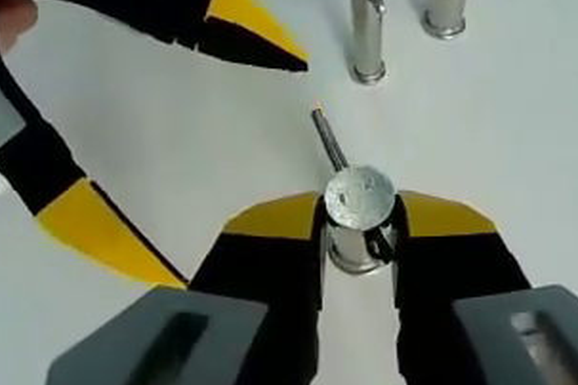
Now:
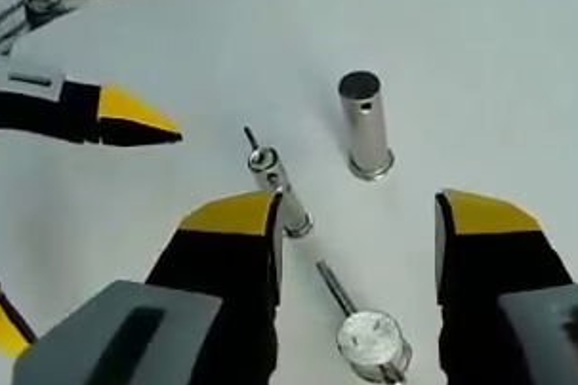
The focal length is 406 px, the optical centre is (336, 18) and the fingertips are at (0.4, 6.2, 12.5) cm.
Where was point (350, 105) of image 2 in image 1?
out of view
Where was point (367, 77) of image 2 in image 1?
out of view
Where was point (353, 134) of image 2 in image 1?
out of view
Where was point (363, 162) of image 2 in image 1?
[437, 20]
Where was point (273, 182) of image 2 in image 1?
[374, 3]
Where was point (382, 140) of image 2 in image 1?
[462, 0]
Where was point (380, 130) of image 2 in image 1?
out of view
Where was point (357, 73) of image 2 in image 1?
out of view
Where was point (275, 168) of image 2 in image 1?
out of view
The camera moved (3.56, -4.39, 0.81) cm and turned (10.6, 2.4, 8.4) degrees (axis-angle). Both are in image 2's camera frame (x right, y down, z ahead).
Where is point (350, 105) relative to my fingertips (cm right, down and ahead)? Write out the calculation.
Same point in image 1: out of view, so can't triangulate
Depth ≈ 18.4 cm
Right of the camera = (x - centre x) · depth / focal length = (350 - 336) · 18.4 / 406 = 0.6 cm
Down from the camera = (y - centre y) · depth / focal length = (105 - 18) · 18.4 / 406 = 3.9 cm
Offset = (right, down, depth) - fingertips = (0.6, 3.9, 18.4) - (0.4, 6.2, 12.5) = (0.2, -2.3, 5.9) cm
Between the fingers? no
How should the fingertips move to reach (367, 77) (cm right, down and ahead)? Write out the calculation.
Same point in image 1: out of view, so can't triangulate
Depth ≈ 18.7 cm
Right of the camera = (x - centre x) · depth / focal length = (367 - 336) · 18.7 / 406 = 1.4 cm
Down from the camera = (y - centre y) · depth / focal length = (77 - 18) · 18.7 / 406 = 2.7 cm
Offset = (right, down, depth) - fingertips = (1.4, 2.7, 18.7) - (0.4, 6.2, 12.5) = (1.0, -3.5, 6.2) cm
Between the fingers? no
